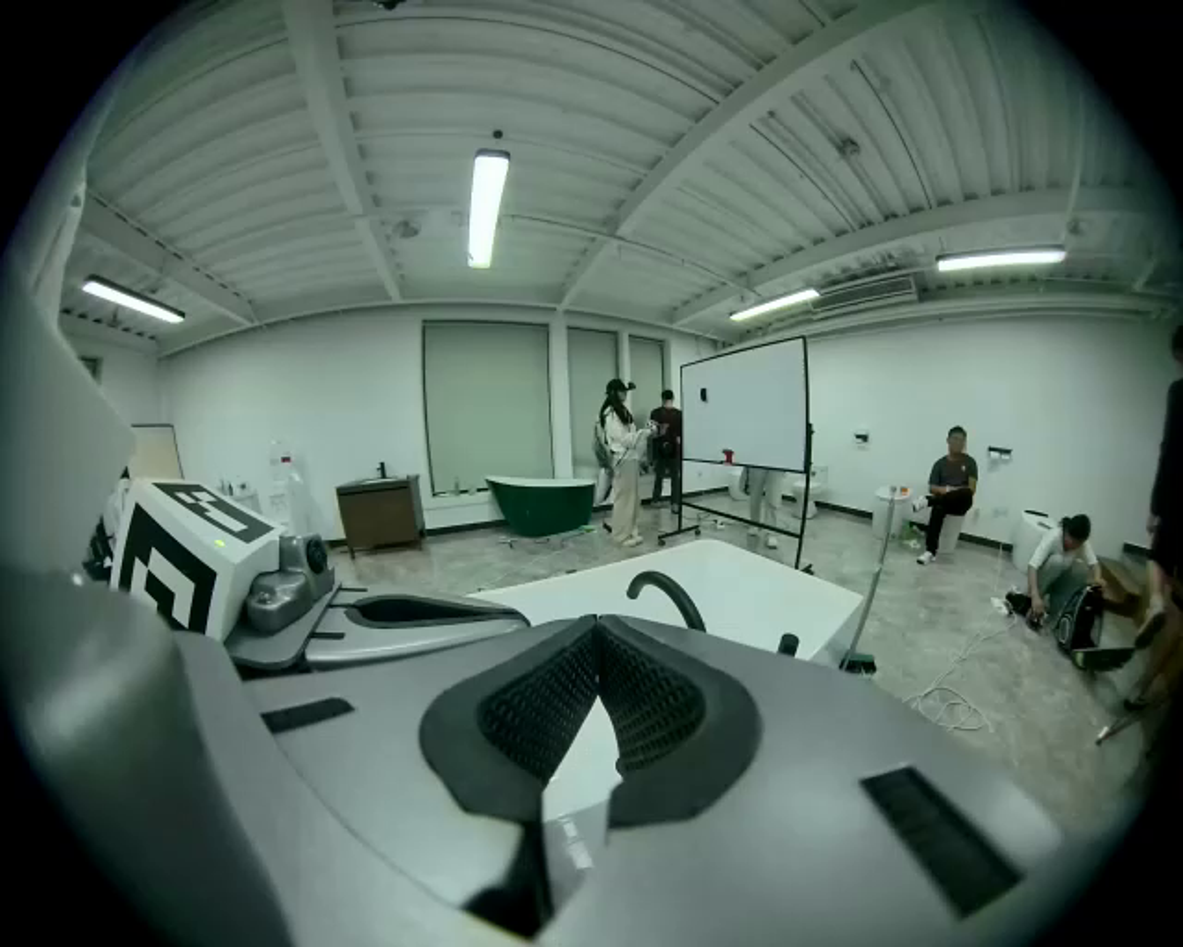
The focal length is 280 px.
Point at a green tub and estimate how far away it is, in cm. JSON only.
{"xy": [542, 498], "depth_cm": 347.4}
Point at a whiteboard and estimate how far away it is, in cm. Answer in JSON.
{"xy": [743, 407], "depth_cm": 240.5}
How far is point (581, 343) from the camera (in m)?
4.62
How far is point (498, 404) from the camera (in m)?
4.26
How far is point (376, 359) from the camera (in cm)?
346.0
